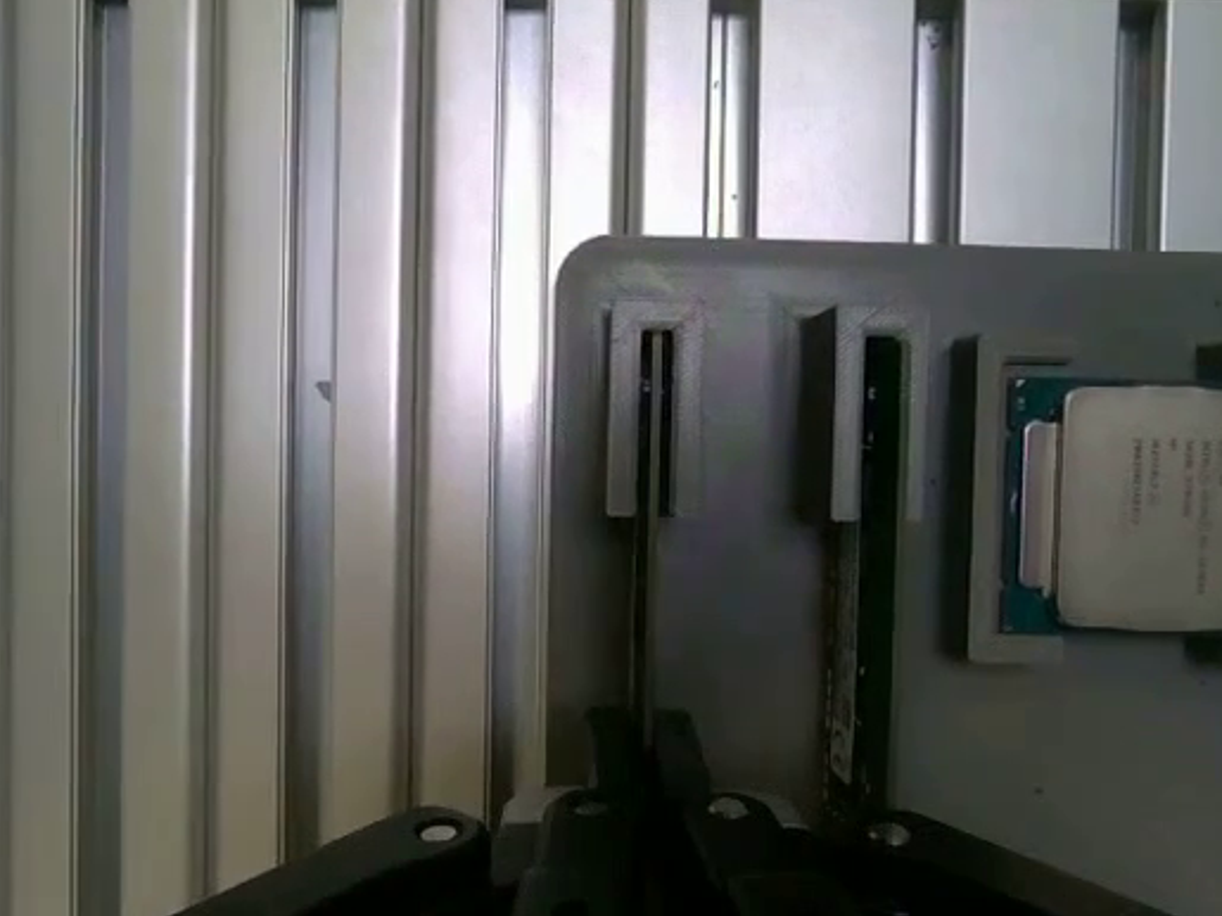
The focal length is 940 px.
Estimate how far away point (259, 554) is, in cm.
18.1
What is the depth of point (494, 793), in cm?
18.3
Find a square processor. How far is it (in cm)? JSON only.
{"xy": [1152, 494], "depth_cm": 15.8}
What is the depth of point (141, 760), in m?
0.18
